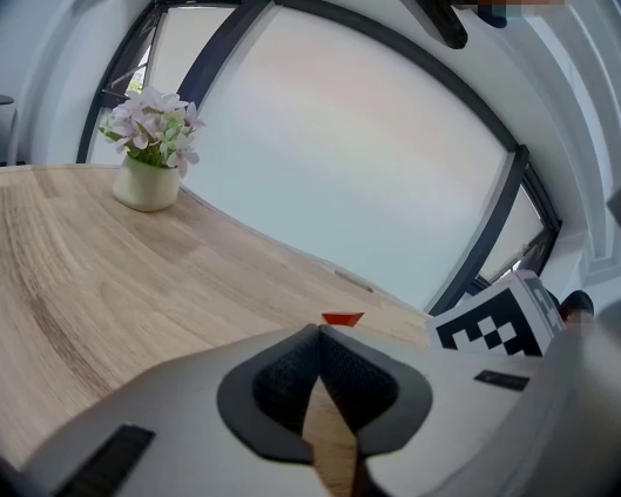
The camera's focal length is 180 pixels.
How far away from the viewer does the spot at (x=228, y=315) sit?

17.4 cm

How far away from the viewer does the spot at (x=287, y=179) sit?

71.4 cm

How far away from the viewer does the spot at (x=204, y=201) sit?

40.9 cm

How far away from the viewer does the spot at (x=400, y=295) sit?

89.7 cm

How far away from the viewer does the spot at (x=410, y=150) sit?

66.3 cm

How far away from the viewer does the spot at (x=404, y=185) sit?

71.3 cm

